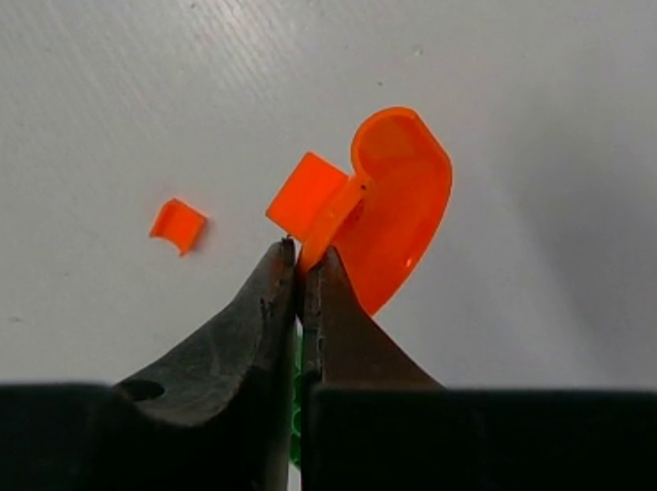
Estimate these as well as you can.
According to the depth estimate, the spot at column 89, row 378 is 31 cm from the camera.
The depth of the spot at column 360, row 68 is 24 cm.
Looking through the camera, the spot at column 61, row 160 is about 28 cm away.
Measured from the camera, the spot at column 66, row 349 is 31 cm away.
